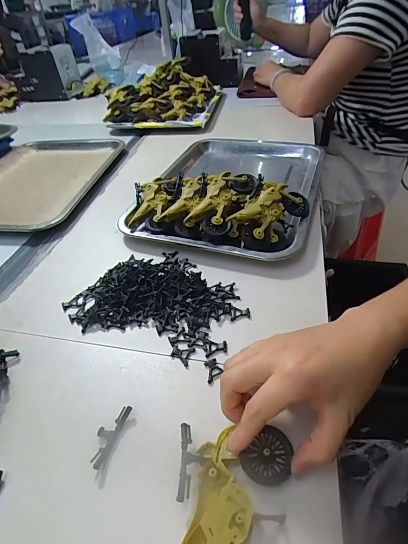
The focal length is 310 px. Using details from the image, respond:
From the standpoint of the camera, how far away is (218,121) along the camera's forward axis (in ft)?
3.087

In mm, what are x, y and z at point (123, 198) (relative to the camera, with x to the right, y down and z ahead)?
(-144, -132, 561)

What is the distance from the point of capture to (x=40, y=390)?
295mm

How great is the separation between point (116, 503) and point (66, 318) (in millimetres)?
194

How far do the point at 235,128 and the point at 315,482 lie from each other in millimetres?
935

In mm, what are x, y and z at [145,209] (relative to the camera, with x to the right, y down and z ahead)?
(-83, -89, 443)

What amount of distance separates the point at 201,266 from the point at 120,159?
411 millimetres

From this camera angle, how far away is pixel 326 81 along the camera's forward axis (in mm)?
772

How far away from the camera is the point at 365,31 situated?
2.271 ft

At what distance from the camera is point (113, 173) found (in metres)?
0.635

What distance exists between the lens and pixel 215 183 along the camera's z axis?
0.434 m

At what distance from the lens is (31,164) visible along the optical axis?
68.8 centimetres

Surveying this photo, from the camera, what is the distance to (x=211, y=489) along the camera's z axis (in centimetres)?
21.3

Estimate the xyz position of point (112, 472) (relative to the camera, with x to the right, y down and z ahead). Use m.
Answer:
(-0.069, 0.152, 0.237)

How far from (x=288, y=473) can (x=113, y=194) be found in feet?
1.653

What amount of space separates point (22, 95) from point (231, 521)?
1.408 m

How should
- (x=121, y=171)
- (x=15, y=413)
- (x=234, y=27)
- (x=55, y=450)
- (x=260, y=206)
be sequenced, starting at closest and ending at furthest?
(x=55, y=450), (x=15, y=413), (x=260, y=206), (x=121, y=171), (x=234, y=27)

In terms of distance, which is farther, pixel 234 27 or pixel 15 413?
pixel 234 27

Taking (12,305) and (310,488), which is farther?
(12,305)

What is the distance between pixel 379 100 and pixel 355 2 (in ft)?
0.799

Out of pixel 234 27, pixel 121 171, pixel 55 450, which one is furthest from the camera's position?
pixel 234 27

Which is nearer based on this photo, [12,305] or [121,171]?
[12,305]

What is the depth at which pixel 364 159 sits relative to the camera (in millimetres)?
914
